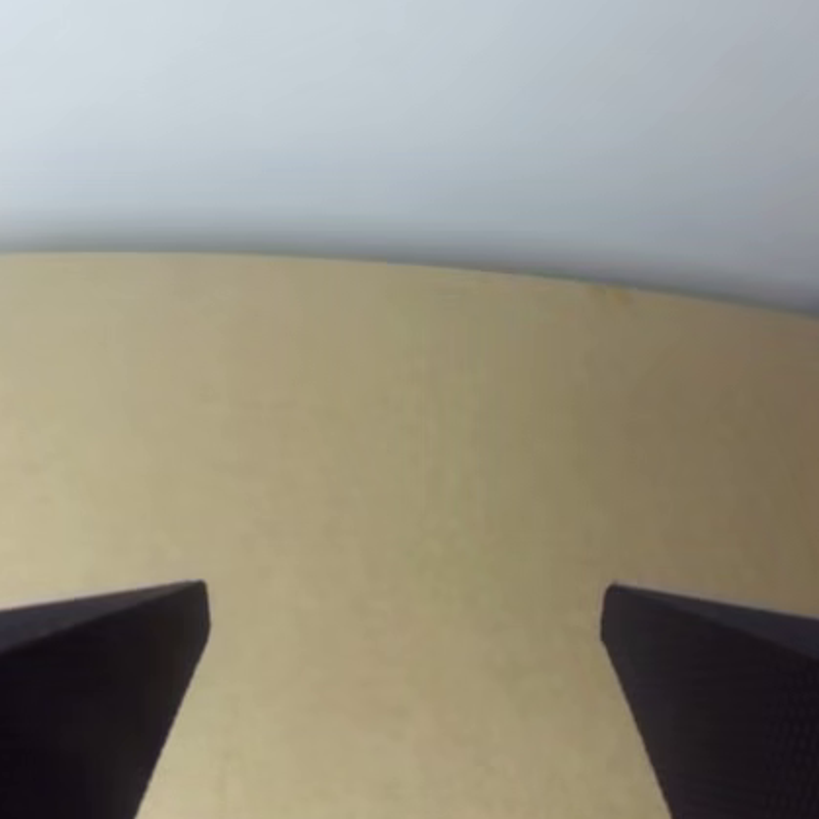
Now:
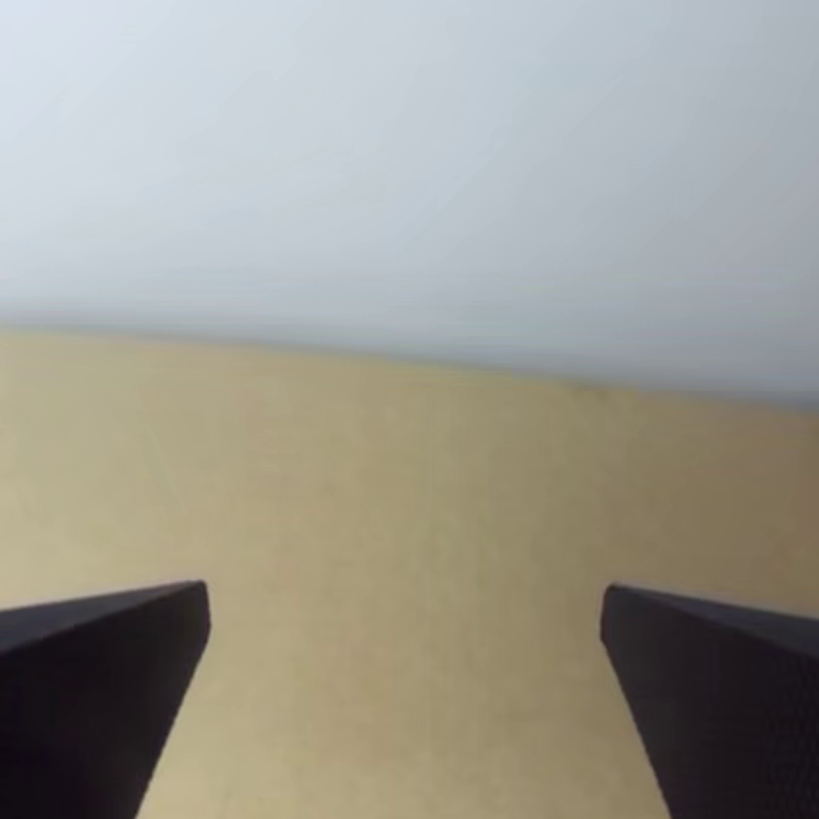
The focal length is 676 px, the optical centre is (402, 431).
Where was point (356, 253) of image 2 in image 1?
[364, 150]
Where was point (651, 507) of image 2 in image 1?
[671, 434]
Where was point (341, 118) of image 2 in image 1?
[343, 11]
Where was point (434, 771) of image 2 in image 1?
[432, 730]
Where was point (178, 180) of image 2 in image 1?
[169, 84]
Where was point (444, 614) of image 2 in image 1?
[448, 559]
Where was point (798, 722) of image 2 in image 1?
on the gripper
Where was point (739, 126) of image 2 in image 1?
[781, 25]
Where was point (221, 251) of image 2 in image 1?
[220, 153]
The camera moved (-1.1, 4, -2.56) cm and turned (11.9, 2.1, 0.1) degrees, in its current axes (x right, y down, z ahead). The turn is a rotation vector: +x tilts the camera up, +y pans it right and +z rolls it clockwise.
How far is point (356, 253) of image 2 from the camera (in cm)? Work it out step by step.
In image 1: (364, 150)
Lens distortion: too large to triangulate
Depth by eye ≈ 59.3 cm
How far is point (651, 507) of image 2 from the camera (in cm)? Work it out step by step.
In image 1: (671, 434)
Lens distortion: too large to triangulate
Depth by eye ≈ 47.3 cm
